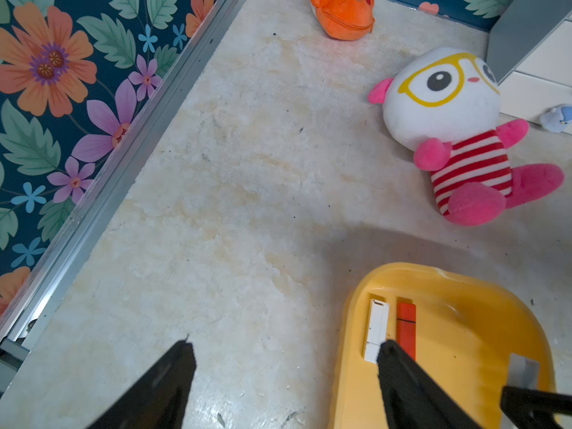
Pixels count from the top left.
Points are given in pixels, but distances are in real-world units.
Straight-line distance, the point at column 311, row 42 to the point at column 473, row 395: 454mm.
Along the camera's viewing axis, the point at column 257, row 132 is 320mm out.
When the point at column 92, row 93 and the point at column 311, row 42 are compared by camera distance, the farther is the point at column 311, row 42.
The distance from the camera to the point at column 186, row 330 is 251mm.
The distance between the lens and the point at column 439, row 204 is 261mm.
